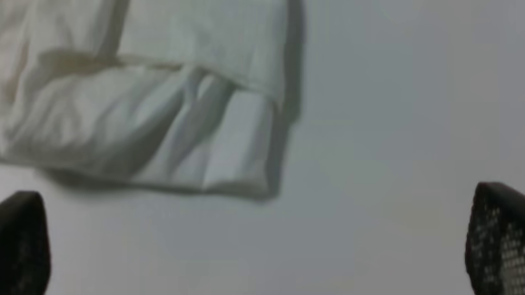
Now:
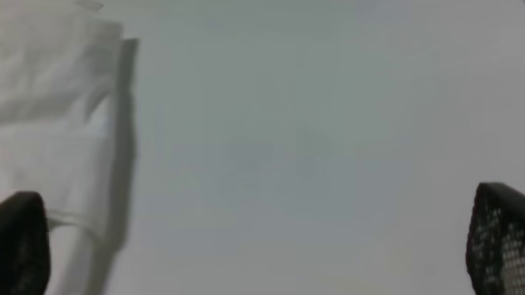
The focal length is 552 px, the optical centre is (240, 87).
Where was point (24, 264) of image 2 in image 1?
on the gripper
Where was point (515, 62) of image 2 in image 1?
out of view
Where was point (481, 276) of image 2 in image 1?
on the gripper
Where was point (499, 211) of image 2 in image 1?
on the gripper
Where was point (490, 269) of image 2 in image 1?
on the gripper
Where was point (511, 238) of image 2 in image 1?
on the gripper
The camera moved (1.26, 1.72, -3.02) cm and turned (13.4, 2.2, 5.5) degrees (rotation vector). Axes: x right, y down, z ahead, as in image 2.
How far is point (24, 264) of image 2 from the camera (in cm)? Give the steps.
Same point in image 1: it moves with the camera, so can't triangulate
Estimated depth ≈ 11.2 cm
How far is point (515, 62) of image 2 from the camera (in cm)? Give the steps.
Same point in image 1: out of view, so can't triangulate
Estimated depth ≈ 44.7 cm
